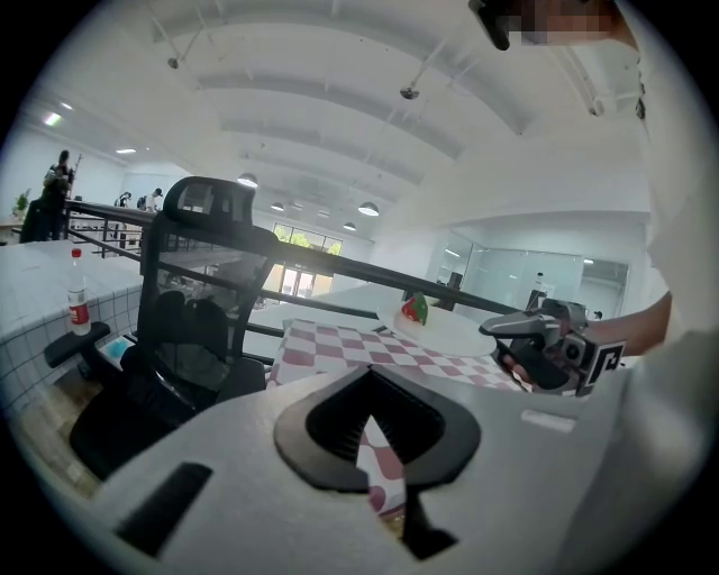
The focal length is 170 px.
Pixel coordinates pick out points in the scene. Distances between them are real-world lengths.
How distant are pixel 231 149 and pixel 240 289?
5.583 m

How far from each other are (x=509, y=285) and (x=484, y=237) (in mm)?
1313

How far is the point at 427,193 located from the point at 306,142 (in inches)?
127.56

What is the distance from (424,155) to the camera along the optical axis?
10.245ft

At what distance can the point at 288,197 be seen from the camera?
5.175 meters

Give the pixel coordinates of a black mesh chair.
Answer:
[201,327]

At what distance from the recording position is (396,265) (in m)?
5.085

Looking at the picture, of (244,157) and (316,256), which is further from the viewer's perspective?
(244,157)

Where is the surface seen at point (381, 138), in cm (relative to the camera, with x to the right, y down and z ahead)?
(35.0, -314.3, 294.1)

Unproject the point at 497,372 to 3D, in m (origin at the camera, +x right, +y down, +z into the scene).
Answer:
(0.626, 0.407, 0.638)

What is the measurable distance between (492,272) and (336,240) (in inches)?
200.66

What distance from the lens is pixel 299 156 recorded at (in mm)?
3732

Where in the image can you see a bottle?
(75, 302)

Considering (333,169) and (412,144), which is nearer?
(412,144)

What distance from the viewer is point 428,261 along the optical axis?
383.2 cm

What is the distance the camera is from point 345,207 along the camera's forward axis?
18.668 feet

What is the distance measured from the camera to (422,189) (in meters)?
4.033

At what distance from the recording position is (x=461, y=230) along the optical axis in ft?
11.995

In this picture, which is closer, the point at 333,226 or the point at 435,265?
the point at 435,265
